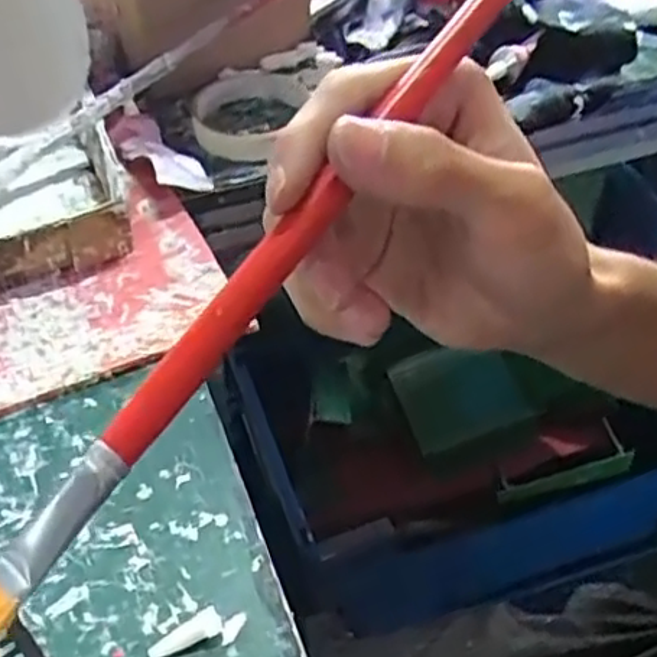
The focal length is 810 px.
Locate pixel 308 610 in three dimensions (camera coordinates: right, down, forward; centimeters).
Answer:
(-2.5, 33.3, 93.9)

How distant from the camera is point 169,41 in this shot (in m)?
0.624

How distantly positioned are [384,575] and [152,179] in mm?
606

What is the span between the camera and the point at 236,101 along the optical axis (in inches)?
23.87

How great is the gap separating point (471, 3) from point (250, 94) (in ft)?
1.304

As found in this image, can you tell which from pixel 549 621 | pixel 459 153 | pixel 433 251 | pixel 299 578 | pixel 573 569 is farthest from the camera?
pixel 573 569

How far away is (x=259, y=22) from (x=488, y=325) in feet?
1.298

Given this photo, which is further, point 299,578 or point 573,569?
point 573,569

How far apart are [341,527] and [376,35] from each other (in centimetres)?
59.7

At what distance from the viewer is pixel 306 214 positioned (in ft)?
0.662

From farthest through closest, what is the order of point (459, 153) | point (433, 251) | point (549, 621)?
1. point (549, 621)
2. point (433, 251)
3. point (459, 153)

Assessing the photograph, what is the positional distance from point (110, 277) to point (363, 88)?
0.966ft

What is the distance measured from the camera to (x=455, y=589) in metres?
1.058

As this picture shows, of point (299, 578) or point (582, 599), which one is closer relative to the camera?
point (582, 599)

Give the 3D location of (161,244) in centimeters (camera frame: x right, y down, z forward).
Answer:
(-10.4, -5.1, 49.9)

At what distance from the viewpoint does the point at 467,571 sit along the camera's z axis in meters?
1.019

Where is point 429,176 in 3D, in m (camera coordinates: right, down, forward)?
(0.024, -0.037, 0.205)

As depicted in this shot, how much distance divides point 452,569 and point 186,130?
647 mm

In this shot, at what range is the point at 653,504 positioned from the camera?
3.457ft

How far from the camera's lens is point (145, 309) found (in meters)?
0.458

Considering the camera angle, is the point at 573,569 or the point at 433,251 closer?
the point at 433,251

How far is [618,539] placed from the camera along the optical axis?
111.6 centimetres

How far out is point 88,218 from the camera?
46.3 cm
